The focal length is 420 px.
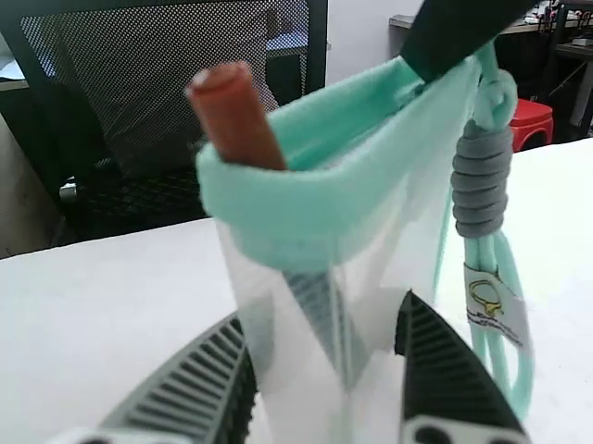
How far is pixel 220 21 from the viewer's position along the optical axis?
56.8 centimetres

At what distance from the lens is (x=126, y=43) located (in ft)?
1.86

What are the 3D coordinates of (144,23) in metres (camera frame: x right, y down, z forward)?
(-0.201, -0.262, 0.554)

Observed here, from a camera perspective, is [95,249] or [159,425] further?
[95,249]

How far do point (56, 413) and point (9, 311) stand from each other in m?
0.14

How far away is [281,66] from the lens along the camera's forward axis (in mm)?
633

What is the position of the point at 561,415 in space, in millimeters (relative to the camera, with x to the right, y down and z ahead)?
(153, 112, 242)

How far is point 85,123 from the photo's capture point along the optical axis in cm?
62.8

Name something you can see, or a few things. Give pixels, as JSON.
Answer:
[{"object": "dark mesh chair", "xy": [140, 92]}, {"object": "see-through pouch", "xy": [306, 278]}]

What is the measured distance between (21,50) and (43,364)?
42.2 cm

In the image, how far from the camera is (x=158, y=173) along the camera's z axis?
0.69 meters

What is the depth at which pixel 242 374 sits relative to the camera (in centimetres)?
9.9

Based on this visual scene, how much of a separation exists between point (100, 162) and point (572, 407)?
0.66m

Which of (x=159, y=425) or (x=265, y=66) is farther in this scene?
(x=265, y=66)

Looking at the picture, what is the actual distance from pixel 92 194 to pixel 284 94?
0.35 metres

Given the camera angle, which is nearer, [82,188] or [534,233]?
[534,233]

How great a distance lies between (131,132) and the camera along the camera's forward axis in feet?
2.12

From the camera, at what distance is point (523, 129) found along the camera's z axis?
1.84 meters
